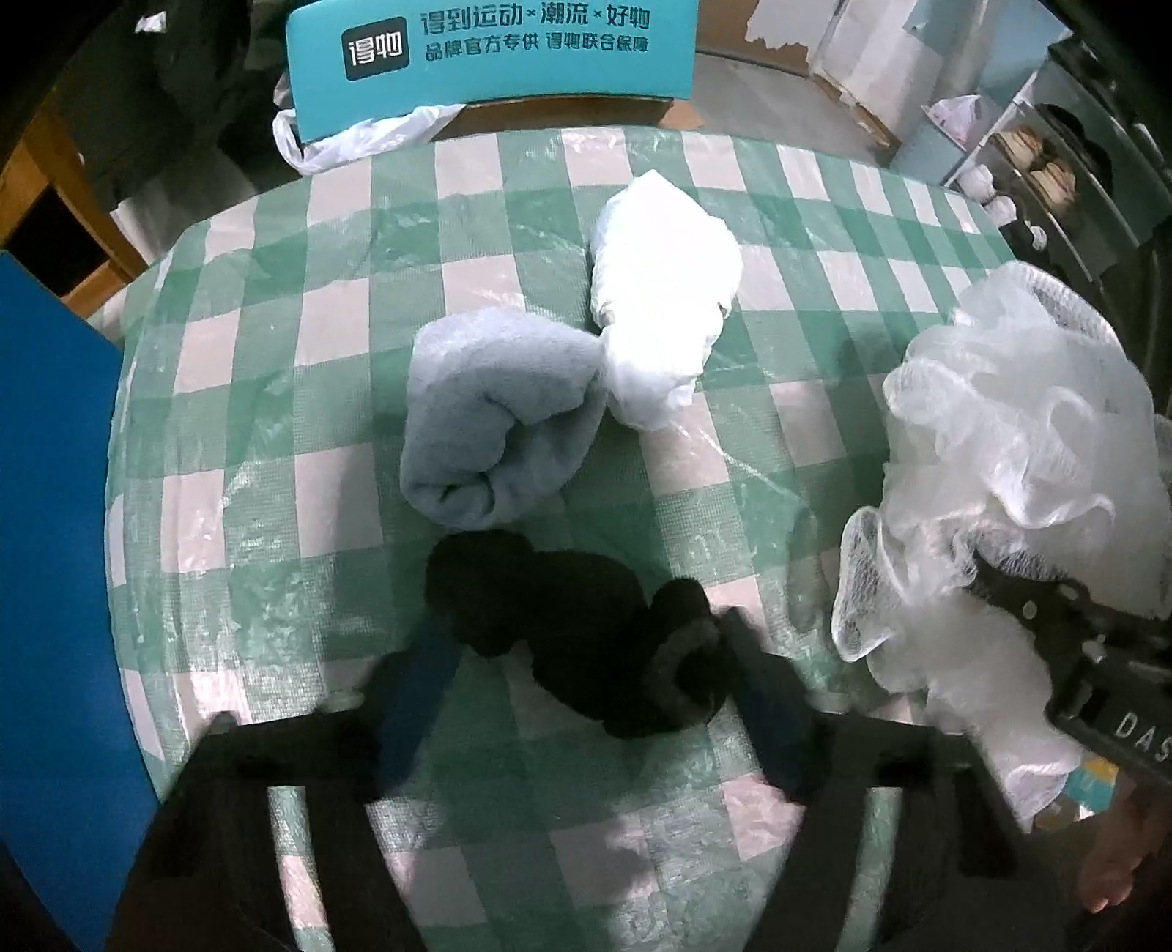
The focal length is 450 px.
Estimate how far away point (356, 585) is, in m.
0.125
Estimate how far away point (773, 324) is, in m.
0.170
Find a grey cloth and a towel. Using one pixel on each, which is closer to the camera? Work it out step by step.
Grey cloth: pixel (506, 398), depth ≈ 9.8 cm
Towel: pixel (669, 266), depth ≈ 12.6 cm
Compare the depths: 9.8 < 12.6
Answer: grey cloth
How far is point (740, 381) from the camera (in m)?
0.163
